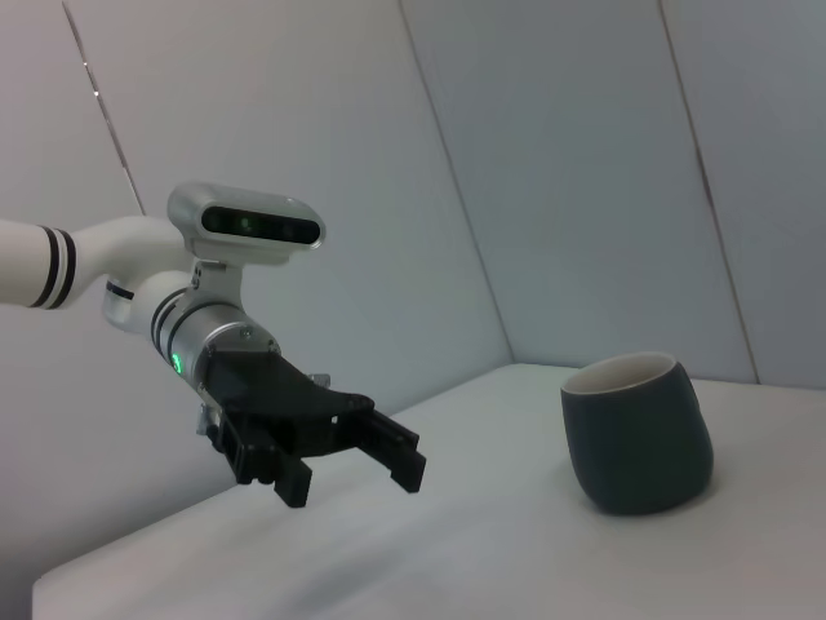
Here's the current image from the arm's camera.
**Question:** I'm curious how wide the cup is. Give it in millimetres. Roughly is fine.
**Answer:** 90

